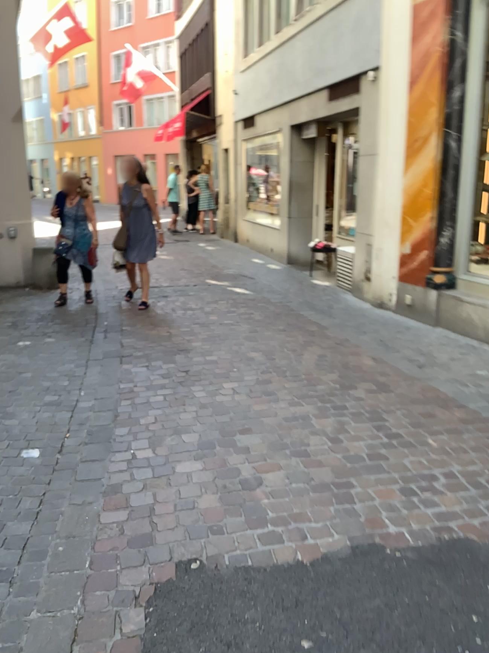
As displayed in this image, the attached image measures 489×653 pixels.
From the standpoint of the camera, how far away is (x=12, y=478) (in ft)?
9.51

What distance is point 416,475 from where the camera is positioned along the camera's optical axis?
2894 mm

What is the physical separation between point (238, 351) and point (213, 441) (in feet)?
5.78

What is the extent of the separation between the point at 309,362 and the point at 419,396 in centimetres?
95

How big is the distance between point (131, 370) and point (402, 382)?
1.98 meters

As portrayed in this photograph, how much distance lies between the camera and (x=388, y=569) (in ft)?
7.17

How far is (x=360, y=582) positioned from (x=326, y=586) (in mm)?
119

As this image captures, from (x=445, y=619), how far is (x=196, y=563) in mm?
875

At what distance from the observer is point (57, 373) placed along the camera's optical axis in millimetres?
4463

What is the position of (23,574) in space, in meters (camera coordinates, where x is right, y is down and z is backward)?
(-0.80, 0.90, -2.22)

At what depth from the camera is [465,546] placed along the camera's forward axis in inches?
91.6

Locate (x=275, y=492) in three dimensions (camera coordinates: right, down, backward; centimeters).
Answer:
(14, 75, -273)

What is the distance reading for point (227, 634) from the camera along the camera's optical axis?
1.88m

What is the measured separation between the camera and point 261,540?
7.80 feet

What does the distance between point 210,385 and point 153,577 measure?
208cm

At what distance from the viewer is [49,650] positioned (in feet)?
6.06

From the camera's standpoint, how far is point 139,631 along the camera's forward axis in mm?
1905

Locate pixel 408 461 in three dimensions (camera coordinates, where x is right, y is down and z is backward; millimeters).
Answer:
(822, 678, -3045)
